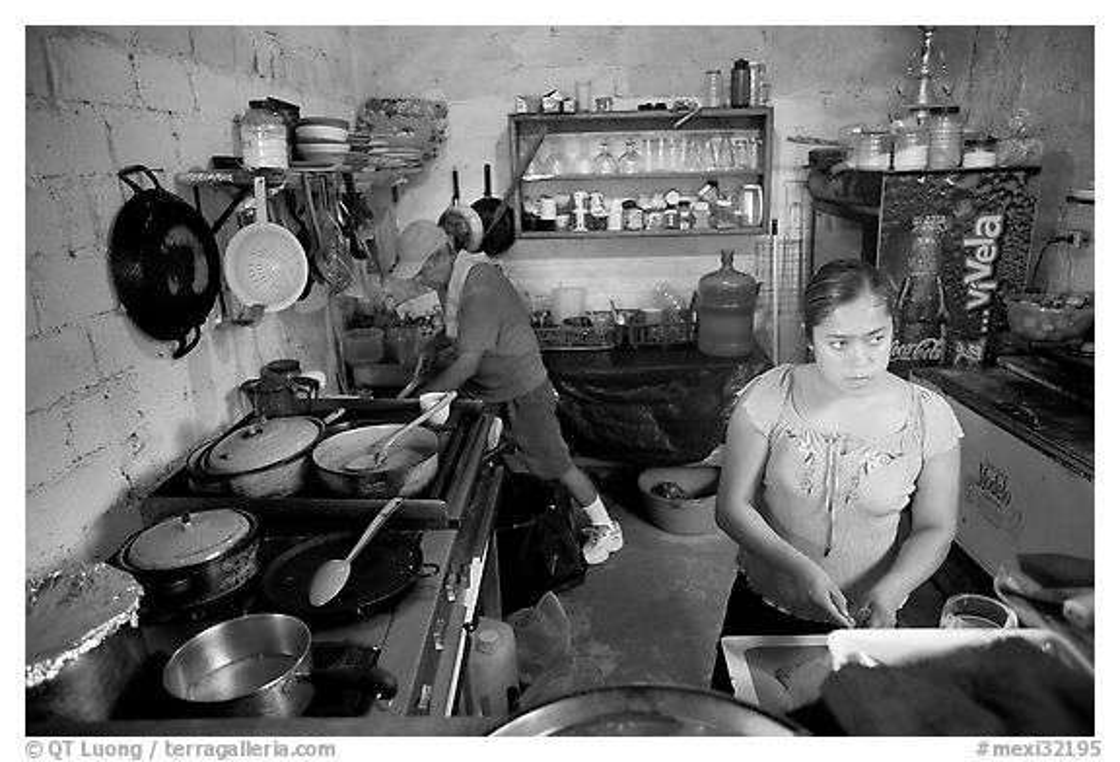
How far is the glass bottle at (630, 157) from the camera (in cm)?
353.3
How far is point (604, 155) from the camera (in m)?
3.557
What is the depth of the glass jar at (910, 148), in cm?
270.1
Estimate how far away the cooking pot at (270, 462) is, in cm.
158.2
